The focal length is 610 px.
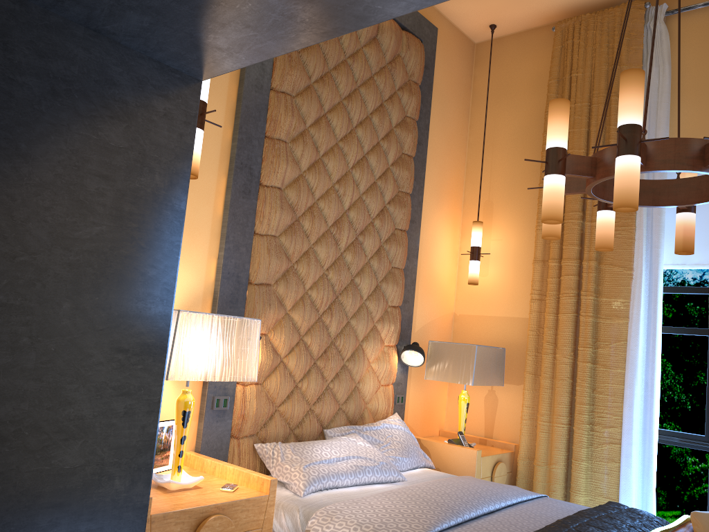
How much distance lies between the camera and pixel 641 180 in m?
2.96

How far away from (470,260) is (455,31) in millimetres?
2045

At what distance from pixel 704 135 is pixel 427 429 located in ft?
9.93

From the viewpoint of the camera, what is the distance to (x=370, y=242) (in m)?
4.35

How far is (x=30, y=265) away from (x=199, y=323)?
1197 millimetres

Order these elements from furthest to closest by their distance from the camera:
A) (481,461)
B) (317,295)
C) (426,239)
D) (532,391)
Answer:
(426,239)
(532,391)
(481,461)
(317,295)

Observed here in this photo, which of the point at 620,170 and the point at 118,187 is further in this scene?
the point at 620,170

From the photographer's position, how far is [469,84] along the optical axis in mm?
5595

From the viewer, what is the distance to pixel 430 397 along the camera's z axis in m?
5.14

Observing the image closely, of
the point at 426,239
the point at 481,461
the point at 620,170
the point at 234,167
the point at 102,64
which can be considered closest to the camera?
the point at 102,64

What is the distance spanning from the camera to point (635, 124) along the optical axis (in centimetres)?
227

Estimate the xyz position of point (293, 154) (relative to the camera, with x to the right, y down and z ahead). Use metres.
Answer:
(-0.38, -0.77, 3.81)

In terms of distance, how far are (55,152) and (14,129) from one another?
0.10 metres

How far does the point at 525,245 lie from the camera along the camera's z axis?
5069 mm

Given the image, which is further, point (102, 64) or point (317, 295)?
point (317, 295)

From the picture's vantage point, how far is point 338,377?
4122 mm

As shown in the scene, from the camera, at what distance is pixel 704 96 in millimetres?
4361

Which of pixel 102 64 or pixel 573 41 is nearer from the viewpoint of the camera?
pixel 102 64

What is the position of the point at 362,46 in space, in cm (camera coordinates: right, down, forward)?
(6, -163, 431)

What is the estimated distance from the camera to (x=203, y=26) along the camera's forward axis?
5.01 ft

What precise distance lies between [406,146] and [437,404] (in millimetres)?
2168

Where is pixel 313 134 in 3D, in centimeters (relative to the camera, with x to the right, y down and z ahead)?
(-26, -92, 392)

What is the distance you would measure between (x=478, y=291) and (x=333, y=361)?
5.84ft
